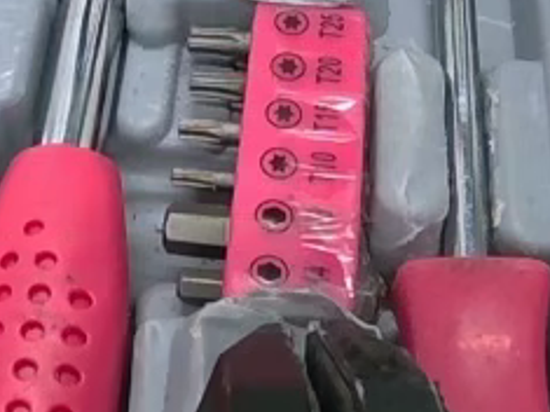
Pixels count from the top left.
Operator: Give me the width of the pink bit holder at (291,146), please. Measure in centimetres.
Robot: 1.6cm.
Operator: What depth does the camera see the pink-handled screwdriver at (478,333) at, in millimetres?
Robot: 101mm.
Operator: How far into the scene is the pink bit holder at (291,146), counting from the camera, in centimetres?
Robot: 11.6cm.
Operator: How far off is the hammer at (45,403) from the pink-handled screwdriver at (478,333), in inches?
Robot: 1.9in.
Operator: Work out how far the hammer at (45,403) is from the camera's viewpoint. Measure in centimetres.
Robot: 9.8cm.
